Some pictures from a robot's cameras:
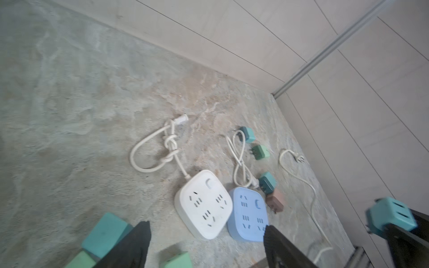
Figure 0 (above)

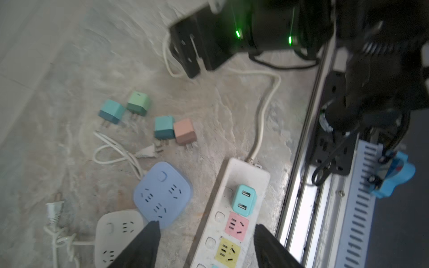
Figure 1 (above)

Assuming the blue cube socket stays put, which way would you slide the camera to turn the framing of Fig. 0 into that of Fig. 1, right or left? right
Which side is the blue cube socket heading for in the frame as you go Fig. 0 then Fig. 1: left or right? left
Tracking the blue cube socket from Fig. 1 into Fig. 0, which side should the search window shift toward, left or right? right
